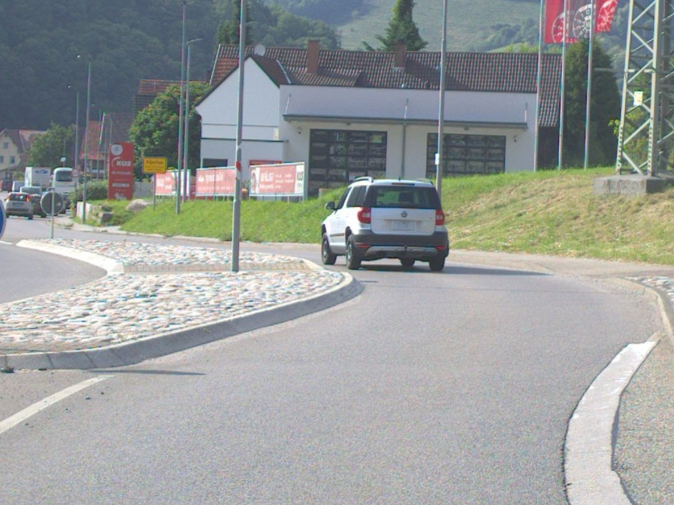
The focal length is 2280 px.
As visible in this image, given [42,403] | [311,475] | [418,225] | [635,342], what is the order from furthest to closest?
[418,225]
[635,342]
[42,403]
[311,475]

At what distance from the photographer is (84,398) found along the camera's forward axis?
16.0 metres

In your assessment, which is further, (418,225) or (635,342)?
(418,225)

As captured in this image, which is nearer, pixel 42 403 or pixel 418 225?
pixel 42 403

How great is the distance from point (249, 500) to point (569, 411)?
470 cm

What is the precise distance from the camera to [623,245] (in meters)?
44.7

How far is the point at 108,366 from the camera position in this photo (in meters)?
18.8

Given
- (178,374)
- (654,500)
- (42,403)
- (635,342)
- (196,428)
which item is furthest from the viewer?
(635,342)

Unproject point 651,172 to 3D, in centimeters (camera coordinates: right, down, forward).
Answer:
(681, -172, 4928)

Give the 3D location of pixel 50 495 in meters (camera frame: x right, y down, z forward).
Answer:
(-1.39, 1.18, 11.19)

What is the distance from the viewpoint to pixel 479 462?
12.4 m

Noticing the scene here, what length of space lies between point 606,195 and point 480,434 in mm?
37262

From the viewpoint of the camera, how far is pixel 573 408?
15.3 metres

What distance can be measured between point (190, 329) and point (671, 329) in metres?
5.44

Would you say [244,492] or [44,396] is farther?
[44,396]

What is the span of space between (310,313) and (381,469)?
13.1 metres

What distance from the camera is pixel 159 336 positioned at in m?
19.8

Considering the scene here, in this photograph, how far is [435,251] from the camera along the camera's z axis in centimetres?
4012

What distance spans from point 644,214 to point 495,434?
3447 cm

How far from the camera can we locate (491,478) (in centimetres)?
1157

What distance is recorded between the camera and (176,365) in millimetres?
18462

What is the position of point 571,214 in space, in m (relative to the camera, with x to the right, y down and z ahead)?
(5.17, -0.84, 50.15)

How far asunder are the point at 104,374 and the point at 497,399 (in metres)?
3.42
